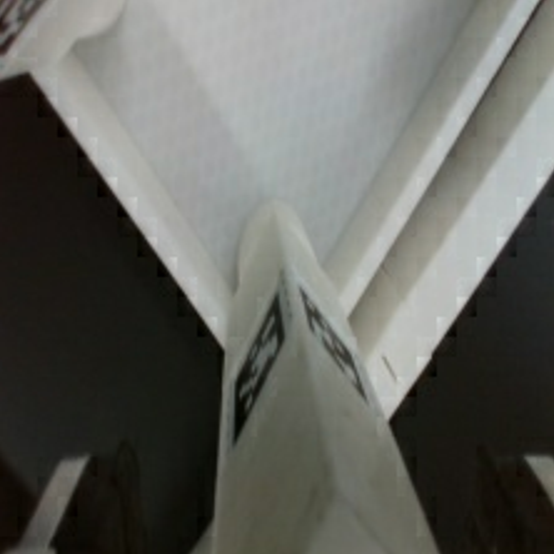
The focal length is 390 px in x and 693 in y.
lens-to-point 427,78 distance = 174 mm
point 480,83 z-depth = 155 mm
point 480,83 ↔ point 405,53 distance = 31 mm
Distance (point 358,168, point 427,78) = 37 mm
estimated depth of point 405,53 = 171 mm
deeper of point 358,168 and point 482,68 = point 358,168
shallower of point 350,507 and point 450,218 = point 350,507
